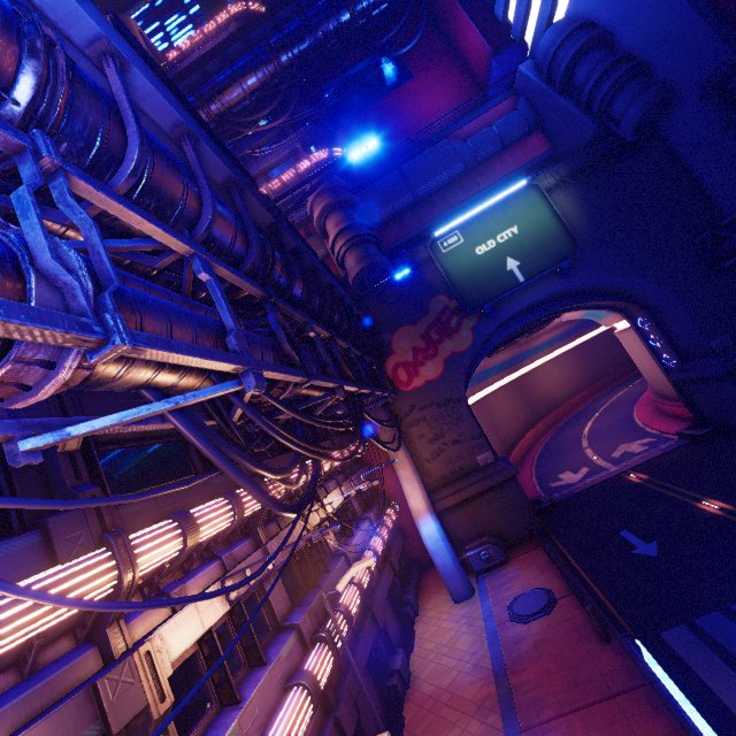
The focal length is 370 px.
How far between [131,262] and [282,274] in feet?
10.8

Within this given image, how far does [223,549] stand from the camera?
9.66 metres

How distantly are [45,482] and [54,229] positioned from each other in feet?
14.1

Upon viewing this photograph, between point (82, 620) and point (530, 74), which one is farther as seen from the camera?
point (530, 74)

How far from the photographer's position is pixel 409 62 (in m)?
37.2

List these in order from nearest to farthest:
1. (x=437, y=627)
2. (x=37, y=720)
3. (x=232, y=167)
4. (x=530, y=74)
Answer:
(x=37, y=720)
(x=232, y=167)
(x=437, y=627)
(x=530, y=74)

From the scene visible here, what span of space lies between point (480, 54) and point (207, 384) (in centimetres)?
4061

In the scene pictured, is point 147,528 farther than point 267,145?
No

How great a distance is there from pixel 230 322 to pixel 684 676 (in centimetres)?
1422

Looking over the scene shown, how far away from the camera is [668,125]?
2127 centimetres

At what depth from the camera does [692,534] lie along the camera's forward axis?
48.6ft

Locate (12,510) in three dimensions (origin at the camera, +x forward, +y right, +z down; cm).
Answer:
(566, -548, 219)

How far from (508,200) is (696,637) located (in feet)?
71.9

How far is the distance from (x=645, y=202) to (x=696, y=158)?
3.07 m

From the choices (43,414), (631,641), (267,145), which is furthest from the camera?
(267,145)

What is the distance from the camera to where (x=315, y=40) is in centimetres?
3375

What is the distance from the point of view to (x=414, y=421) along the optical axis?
23.3 m

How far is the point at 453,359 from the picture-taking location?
23.2m

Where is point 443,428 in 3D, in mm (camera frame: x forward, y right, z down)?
(22922, 4692, 3761)

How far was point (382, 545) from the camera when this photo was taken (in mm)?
18234

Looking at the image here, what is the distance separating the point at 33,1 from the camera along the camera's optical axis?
167 inches

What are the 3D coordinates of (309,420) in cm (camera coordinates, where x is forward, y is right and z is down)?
(807, -127, 115)
